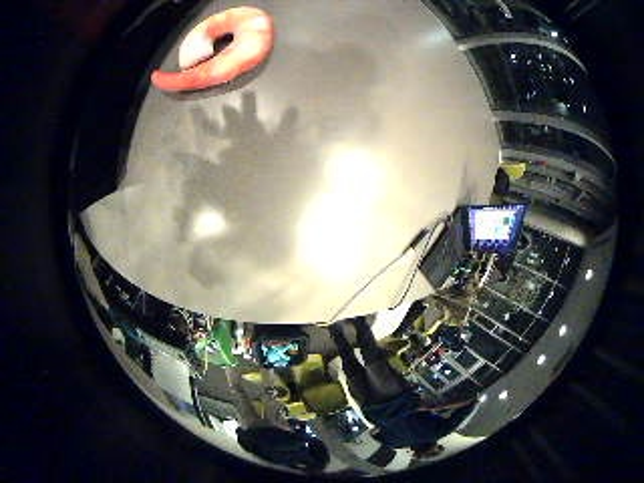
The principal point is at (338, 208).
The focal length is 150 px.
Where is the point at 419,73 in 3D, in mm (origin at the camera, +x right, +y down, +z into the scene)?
(170, -281, 243)

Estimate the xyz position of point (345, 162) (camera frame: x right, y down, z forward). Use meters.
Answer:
(0.004, -0.058, 0.221)

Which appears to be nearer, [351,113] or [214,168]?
[214,168]

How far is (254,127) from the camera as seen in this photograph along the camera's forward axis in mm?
155

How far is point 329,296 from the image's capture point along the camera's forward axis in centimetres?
27.6

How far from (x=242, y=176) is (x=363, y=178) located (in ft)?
0.574

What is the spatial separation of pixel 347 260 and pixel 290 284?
110 mm

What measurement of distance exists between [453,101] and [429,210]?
0.326m

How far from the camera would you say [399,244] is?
33.4cm

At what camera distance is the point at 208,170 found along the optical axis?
0.141 metres

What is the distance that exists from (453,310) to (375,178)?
1578 millimetres

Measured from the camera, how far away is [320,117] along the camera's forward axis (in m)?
0.189

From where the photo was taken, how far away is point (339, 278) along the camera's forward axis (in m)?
0.274

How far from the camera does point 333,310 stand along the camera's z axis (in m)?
0.294

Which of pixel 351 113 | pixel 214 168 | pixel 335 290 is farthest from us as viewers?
pixel 335 290

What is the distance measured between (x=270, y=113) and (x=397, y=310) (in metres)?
1.647

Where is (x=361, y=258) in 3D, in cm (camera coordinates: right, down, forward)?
(3.8, 11.3, 28.7)

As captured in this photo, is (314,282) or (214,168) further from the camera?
(314,282)

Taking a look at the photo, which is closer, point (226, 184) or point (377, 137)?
point (226, 184)

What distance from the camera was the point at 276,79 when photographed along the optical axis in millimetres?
148

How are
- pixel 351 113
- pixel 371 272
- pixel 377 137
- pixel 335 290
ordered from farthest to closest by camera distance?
pixel 371 272, pixel 335 290, pixel 377 137, pixel 351 113

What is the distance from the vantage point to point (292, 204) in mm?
201

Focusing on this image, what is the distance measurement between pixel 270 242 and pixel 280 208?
53mm
